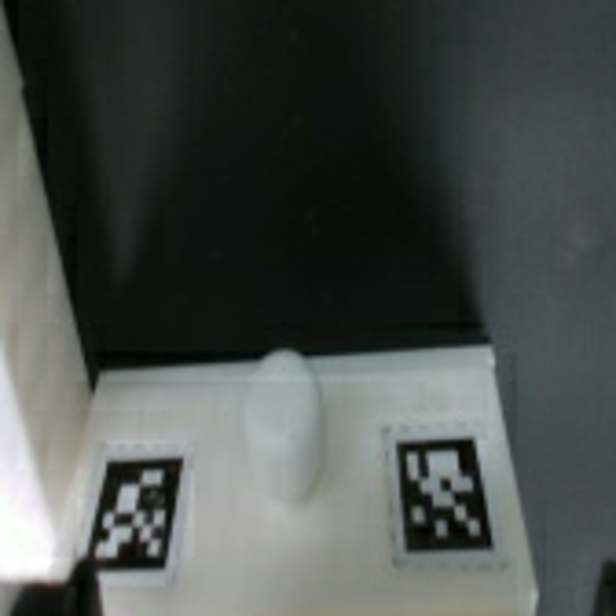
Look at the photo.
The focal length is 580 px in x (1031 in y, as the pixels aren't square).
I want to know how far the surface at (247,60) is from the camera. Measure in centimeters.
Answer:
13.4 cm
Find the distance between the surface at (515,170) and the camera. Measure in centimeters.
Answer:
14.3 cm
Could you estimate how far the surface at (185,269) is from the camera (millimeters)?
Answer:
154 mm
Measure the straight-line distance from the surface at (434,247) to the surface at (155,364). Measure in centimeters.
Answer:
8.0 cm
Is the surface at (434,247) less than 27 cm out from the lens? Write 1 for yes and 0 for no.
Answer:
1
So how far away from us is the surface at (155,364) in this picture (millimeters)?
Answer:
165 mm
